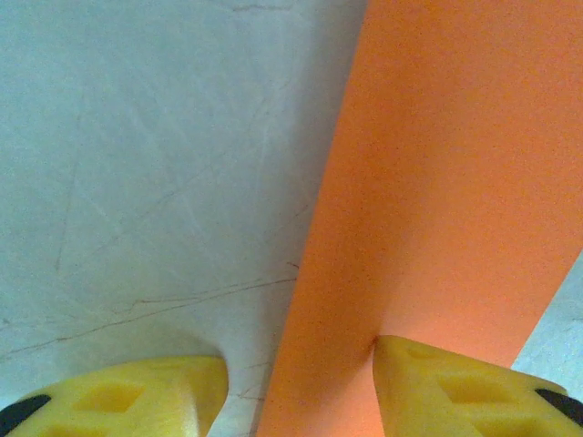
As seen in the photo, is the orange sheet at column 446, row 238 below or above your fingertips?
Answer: above
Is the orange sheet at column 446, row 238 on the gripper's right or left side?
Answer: right
